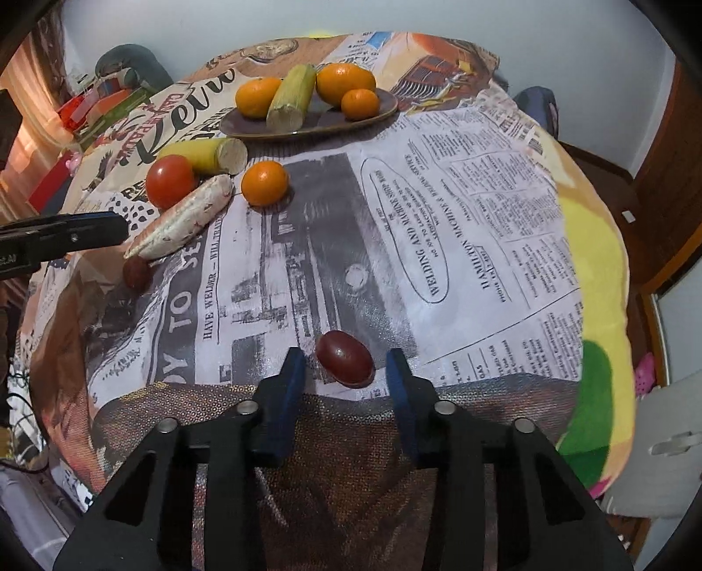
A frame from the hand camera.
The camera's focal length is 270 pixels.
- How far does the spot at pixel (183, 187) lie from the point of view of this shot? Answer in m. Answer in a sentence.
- The camera is separated from the spot at pixel (183, 187) by 0.184 m.
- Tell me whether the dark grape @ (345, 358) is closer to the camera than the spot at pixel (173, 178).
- yes
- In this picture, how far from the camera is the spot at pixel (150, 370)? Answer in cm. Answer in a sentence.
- The distance between the lens and the spot at pixel (150, 370) is 11.3 cm.
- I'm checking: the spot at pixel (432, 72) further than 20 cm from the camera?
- yes
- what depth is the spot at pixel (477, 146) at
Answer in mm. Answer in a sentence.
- The distance from the camera to the spot at pixel (477, 146) is 196 mm.
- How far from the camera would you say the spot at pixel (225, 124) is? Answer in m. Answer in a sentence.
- The camera sees the spot at pixel (225, 124) at a depth of 0.234 m.
